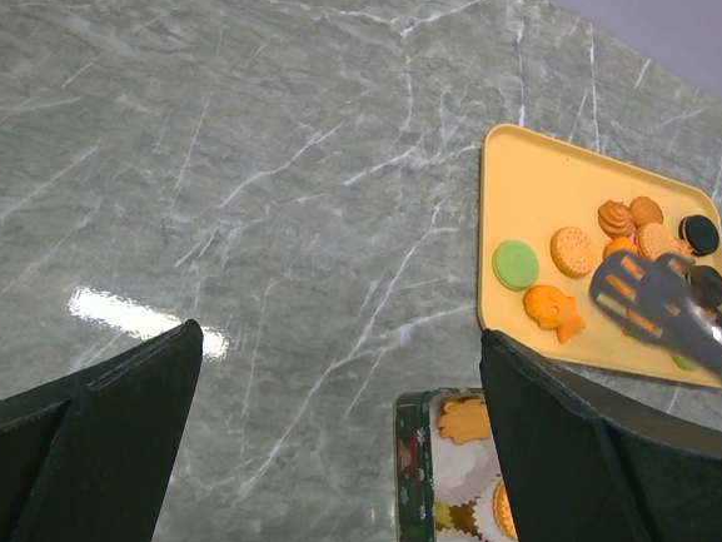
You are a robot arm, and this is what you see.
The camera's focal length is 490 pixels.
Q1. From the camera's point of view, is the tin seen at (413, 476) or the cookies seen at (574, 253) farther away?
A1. the cookies

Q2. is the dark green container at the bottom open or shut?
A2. it's open, with some of its contents showing.

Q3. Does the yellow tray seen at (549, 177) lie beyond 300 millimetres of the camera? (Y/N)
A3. Y

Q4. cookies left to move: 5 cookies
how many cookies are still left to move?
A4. 5 cookies

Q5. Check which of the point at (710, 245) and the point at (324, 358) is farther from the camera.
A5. the point at (710, 245)

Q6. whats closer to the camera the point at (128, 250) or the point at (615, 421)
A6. the point at (615, 421)

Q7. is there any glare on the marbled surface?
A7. yes, a bright white streak on the left

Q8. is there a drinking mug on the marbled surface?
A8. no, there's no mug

